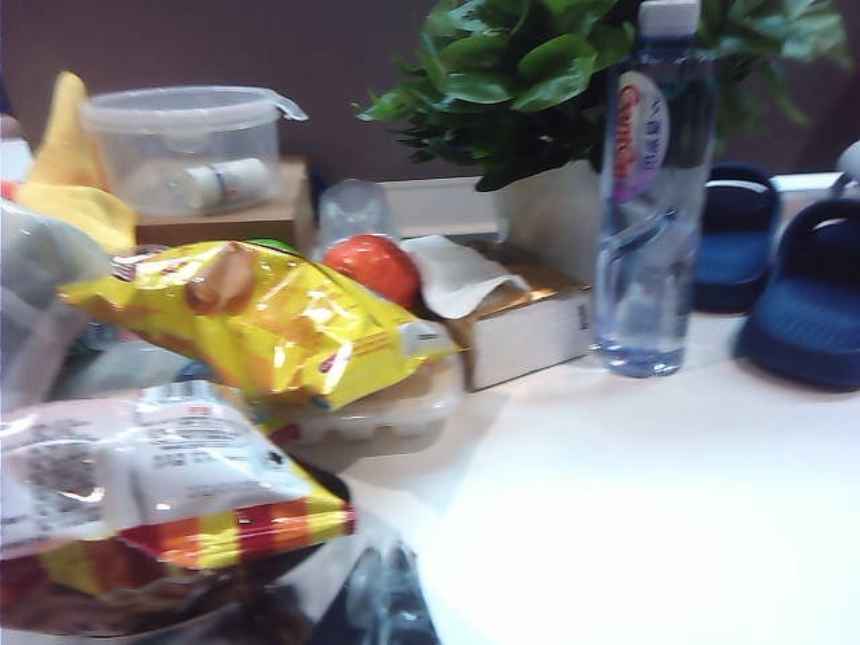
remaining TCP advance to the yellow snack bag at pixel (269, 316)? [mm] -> 215 millimetres.
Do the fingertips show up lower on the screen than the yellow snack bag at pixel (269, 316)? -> Yes.
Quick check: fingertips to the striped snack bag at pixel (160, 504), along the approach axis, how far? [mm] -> 69 millimetres.
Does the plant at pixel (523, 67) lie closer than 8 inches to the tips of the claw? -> No.
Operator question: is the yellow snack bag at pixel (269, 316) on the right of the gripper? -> No.
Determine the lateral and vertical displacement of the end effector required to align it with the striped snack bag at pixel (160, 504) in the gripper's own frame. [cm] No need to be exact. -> 8 centimetres to the left, then 7 centimetres down.
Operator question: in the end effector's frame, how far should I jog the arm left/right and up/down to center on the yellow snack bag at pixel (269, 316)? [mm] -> 85 millimetres to the left, then 87 millimetres down.
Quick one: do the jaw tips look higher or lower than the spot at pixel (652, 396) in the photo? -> Lower.
